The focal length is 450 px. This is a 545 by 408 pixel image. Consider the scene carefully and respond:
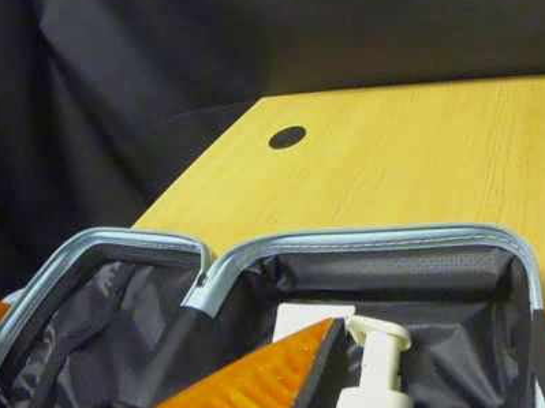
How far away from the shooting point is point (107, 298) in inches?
16.38

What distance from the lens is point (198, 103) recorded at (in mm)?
763

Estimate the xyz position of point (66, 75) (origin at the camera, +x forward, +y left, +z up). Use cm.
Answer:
(77.4, 43.4, 25.2)

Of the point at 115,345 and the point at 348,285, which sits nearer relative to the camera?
the point at 348,285

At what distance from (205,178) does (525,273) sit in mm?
466

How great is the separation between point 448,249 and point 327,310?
0.382 feet

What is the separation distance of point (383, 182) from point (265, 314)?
0.195 metres

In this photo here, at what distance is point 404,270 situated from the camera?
283mm

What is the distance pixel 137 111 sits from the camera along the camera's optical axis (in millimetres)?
819

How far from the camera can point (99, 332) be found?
1.291ft

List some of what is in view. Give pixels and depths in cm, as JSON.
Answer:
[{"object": "open pale-blue suitcase", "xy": [267, 254], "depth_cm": 33.7}]

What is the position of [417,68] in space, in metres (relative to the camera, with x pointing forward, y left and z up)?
(0.540, -0.190, 0.207)

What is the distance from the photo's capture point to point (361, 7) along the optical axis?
0.504 m

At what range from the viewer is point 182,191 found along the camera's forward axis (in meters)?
0.614

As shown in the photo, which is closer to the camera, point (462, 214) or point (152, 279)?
point (462, 214)

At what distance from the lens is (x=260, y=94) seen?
27.34 inches

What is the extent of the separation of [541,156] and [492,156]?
51 mm

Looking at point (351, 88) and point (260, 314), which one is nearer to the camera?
point (260, 314)
